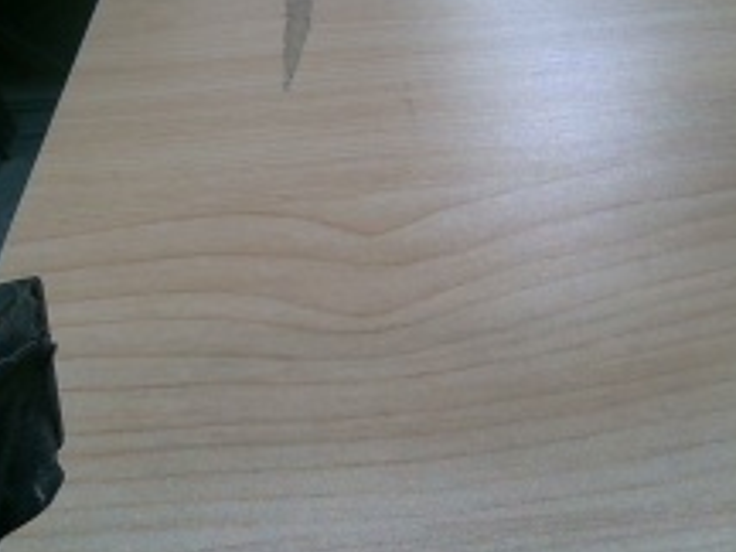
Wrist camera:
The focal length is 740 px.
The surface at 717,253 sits 6.1 inches from the camera.
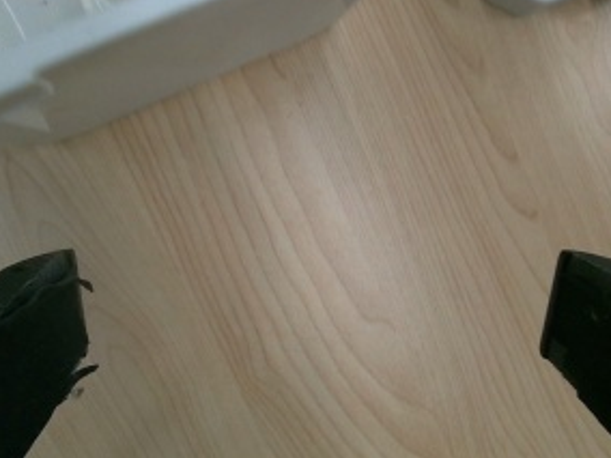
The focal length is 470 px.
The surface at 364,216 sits 9.2 inches from the camera.
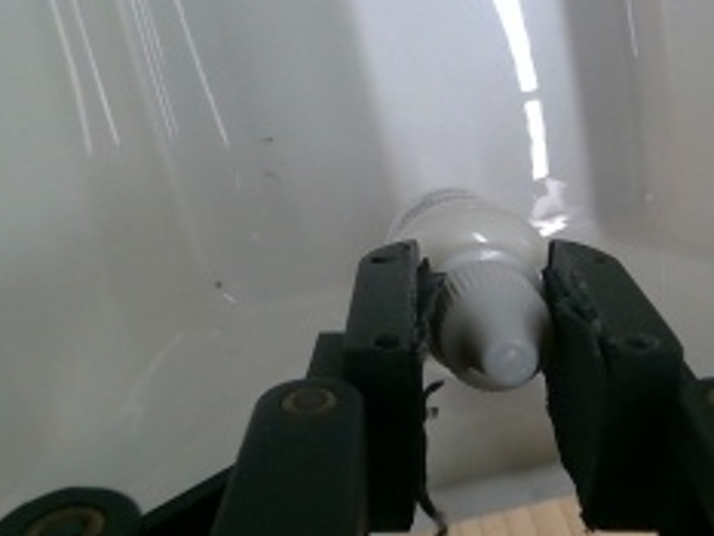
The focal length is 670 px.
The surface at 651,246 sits 8.4 inches from the camera.
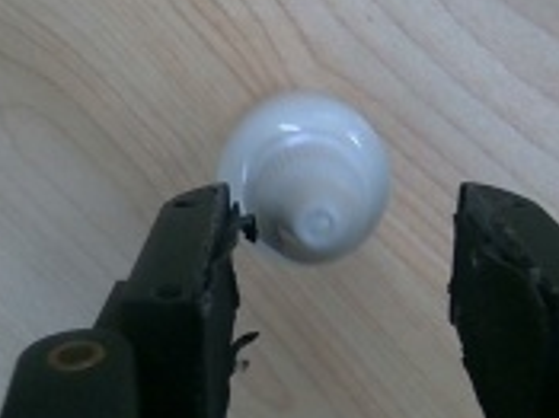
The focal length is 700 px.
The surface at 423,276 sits 6.9 inches from the camera.
